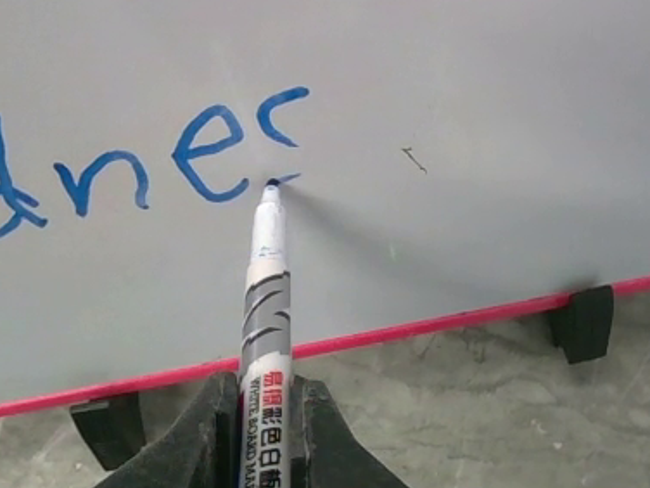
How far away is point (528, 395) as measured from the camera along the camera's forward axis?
264 millimetres

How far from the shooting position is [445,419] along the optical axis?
0.262m

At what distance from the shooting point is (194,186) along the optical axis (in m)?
0.189

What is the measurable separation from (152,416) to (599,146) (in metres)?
0.166

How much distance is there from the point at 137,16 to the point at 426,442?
0.172 metres

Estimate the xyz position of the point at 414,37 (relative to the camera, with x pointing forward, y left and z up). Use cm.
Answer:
(17.1, -2.0, 4.5)

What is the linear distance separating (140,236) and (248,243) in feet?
0.093

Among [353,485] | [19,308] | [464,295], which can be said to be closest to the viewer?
[353,485]

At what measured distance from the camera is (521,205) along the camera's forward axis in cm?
21.0

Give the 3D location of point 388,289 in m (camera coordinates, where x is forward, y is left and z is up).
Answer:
(0.225, -0.019, -0.014)

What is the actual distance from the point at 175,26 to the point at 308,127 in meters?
0.039

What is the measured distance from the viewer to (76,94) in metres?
0.167

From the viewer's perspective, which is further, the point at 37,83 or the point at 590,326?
the point at 590,326

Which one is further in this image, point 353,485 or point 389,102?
point 389,102

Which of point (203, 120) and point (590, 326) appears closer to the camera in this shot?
point (203, 120)

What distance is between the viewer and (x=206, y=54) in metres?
0.166

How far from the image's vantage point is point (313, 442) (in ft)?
0.346

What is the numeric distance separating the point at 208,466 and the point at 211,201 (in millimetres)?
104

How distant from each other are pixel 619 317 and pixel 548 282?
0.052 m

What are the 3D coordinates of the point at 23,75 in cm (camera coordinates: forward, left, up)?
(16.2, 6.5, 3.6)

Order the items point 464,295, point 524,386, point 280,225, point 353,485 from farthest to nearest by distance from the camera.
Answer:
1. point 524,386
2. point 464,295
3. point 280,225
4. point 353,485

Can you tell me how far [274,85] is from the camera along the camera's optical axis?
0.569 feet

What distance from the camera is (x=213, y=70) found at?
16.8cm
